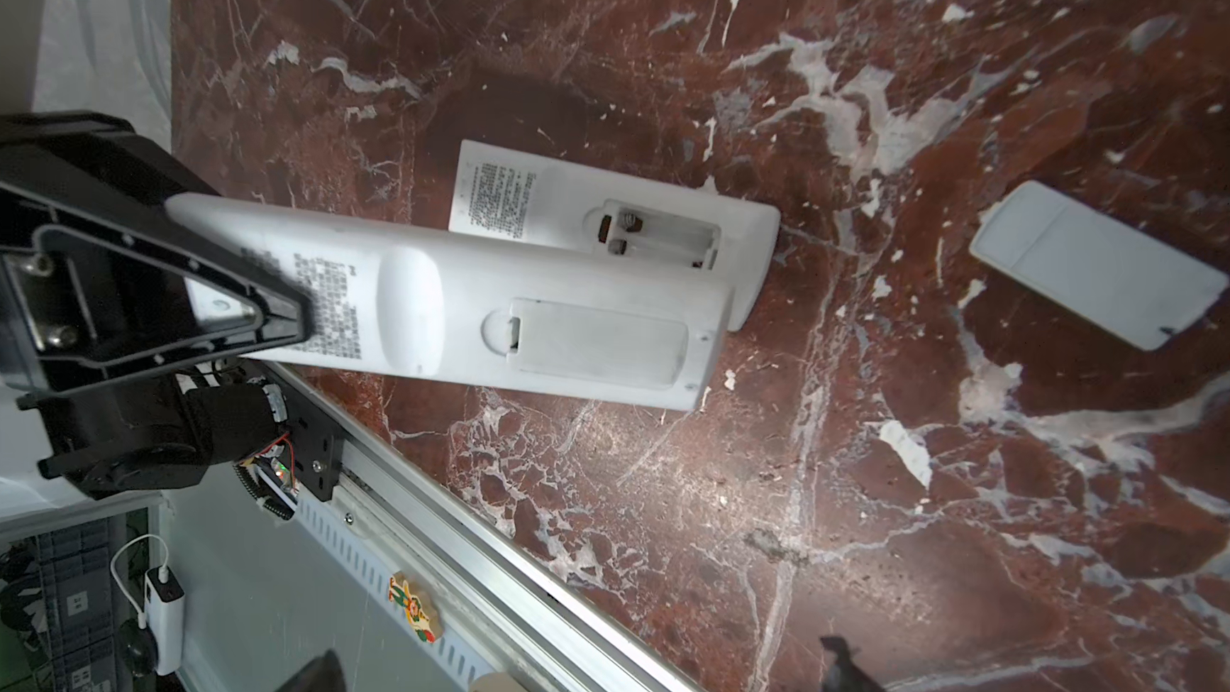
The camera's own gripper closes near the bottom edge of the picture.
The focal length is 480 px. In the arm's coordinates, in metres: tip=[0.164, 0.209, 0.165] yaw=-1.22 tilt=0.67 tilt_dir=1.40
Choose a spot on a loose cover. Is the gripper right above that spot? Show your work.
Loose cover: at (1096, 266)
Going straight down, the gripper lands at: (759, 475)
Gap right in the image: about 0.100 m
Gap up in the image: about 0.082 m
Image right, in the arm's axes = (cos(yaw), sin(yaw)) = (cos(-1.22), sin(-1.22)) = (0.344, -0.939)
Image up, in the arm's axes = (-sin(yaw), cos(yaw)) = (0.939, 0.344)
Move = gap right * image right + gap up * image up = 0.100 * (0.344, -0.939) + 0.082 * (0.939, 0.344) = (0.111, -0.066) m
Target = tip + move = (0.164, 0.209) + (0.111, -0.066) = (0.275, 0.143) m
Distance to move = sqrt(0.111^2 + (-0.066)^2) = 0.129 m
Lined up (within 0.02 m)? 0.129 >= 0.02, so no
